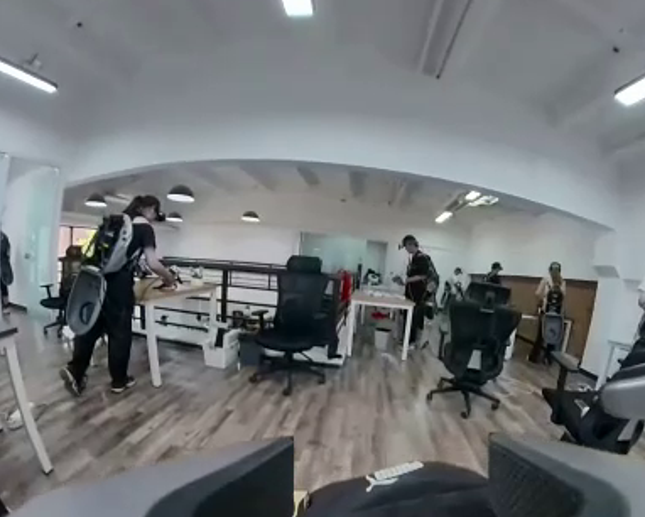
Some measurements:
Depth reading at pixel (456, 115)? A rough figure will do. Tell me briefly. Around 2.5 meters.
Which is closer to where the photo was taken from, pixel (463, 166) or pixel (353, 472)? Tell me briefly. Pixel (353, 472), by the look of it.
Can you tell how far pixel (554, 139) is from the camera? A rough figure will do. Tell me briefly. 2.3 meters, roughly.
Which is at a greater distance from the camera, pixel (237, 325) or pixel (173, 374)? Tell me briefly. That's pixel (237, 325).
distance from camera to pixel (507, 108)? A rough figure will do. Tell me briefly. 2.4 meters or so.
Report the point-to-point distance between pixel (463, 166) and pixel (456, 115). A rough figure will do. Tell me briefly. Straight line: 0.6 meters.
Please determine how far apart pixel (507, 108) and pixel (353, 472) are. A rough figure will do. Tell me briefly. About 3.8 meters apart.
